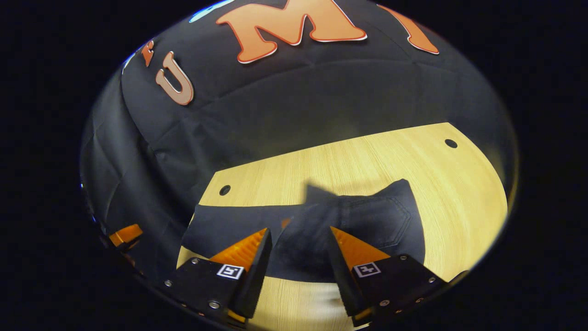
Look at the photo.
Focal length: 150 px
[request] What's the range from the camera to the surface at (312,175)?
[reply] roughly 40.8 cm
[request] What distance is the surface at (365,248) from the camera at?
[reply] roughly 8.9 cm
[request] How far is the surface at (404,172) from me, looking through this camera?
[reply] roughly 29.7 cm
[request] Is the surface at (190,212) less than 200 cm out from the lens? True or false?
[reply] true
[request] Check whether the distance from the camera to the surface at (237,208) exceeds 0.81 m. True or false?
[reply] false
